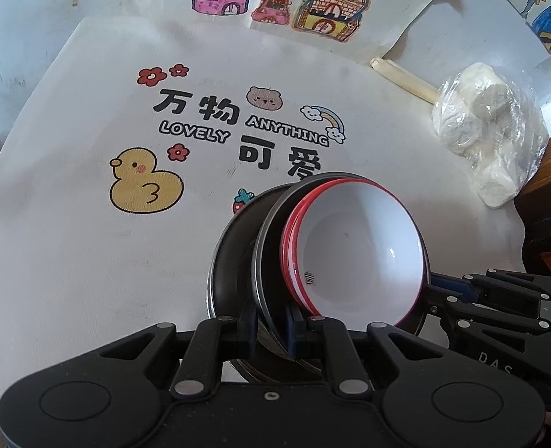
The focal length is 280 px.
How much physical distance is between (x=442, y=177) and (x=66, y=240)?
0.43m

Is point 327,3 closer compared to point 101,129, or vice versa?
point 101,129

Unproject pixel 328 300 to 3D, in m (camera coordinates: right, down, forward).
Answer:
(0.031, 0.044, 0.157)

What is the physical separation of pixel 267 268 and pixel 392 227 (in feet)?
0.28

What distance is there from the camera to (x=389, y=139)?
31.6 centimetres

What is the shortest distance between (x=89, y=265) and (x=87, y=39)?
0.952ft

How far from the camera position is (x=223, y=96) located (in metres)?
0.26

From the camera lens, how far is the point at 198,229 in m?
0.22

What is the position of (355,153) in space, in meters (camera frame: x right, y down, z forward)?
(0.086, -0.077, 0.290)

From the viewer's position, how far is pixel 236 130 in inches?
10.04

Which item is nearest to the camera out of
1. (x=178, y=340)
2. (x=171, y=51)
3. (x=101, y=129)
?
(x=178, y=340)

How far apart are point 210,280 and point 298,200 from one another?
0.257 feet

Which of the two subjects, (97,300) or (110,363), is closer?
(110,363)

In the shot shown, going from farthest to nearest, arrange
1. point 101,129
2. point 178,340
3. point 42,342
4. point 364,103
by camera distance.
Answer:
point 364,103, point 101,129, point 42,342, point 178,340

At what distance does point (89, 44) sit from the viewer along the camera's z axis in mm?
236

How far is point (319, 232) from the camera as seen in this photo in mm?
163

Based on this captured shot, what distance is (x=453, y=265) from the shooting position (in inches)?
11.41

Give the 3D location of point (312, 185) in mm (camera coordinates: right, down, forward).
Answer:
(20, -21, 155)

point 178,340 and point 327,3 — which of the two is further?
point 327,3

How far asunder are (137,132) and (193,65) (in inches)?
4.19

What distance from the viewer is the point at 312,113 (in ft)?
0.95

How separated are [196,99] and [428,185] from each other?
0.29m

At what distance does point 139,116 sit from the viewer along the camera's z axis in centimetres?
23.1
